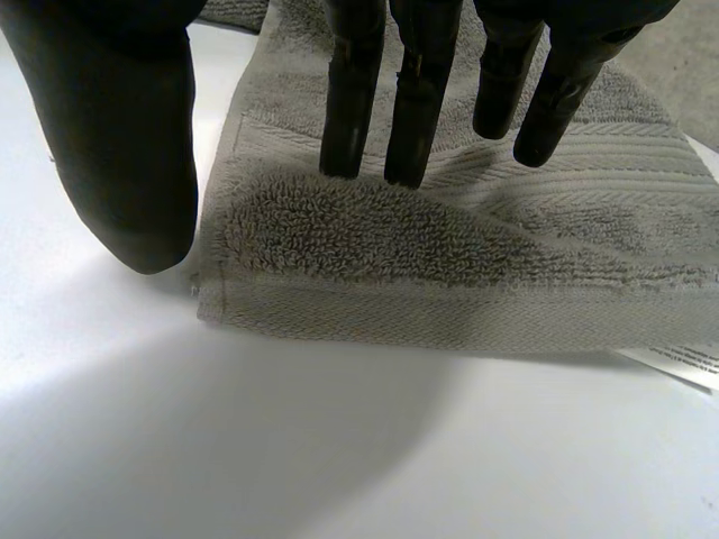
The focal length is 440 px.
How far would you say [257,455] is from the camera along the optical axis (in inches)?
4.52

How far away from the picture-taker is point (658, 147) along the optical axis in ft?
0.625

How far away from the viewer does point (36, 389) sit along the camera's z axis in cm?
11.2

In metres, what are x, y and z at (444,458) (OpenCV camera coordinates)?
(0.025, 0.055, 0.126)

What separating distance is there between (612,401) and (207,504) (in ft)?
0.432

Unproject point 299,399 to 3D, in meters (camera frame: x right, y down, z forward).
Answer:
(-0.016, 0.038, 0.125)

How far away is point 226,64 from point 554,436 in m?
0.214

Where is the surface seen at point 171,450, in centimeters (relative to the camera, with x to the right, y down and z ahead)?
(-4.7, 4.7, 11.1)

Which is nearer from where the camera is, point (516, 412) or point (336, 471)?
point (336, 471)

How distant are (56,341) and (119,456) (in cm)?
3.7

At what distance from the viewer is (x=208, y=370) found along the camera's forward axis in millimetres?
124

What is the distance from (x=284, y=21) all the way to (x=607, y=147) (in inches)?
6.81

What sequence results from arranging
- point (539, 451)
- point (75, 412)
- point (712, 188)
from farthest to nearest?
point (712, 188)
point (539, 451)
point (75, 412)

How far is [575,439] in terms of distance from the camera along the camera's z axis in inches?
5.45

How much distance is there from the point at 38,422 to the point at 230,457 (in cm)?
4.7

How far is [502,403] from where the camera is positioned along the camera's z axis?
0.139m

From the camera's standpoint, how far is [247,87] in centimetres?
19.6

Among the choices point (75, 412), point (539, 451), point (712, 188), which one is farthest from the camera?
point (712, 188)

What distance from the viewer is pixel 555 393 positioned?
0.478 feet

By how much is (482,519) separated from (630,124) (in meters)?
0.173

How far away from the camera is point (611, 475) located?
134 mm

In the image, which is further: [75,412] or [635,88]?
[635,88]
